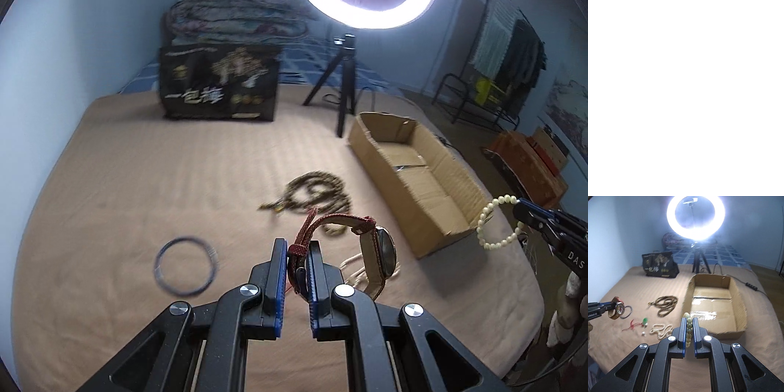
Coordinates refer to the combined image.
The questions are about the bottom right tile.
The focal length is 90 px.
Between pixel (716, 286) and the cardboard box at pixel (739, 310), the lens is nearest to the cardboard box at pixel (739, 310).
From the viewpoint of this photo, pixel (752, 297) is 340 mm away.
Relative to the camera, pixel (637, 292) sits at a depth of 453 mm.
